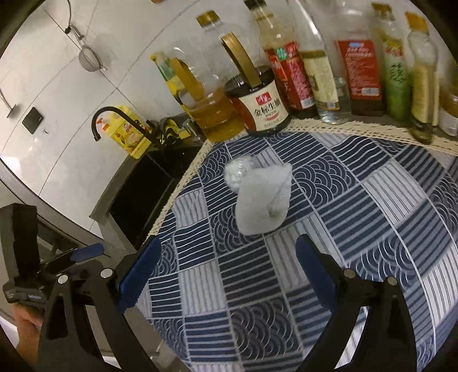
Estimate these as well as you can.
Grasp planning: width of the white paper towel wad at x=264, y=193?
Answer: 6.4 centimetres
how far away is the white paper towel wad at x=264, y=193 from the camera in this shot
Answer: 19.3 centimetres
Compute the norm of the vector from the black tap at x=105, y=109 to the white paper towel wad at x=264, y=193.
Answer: 61.6 centimetres
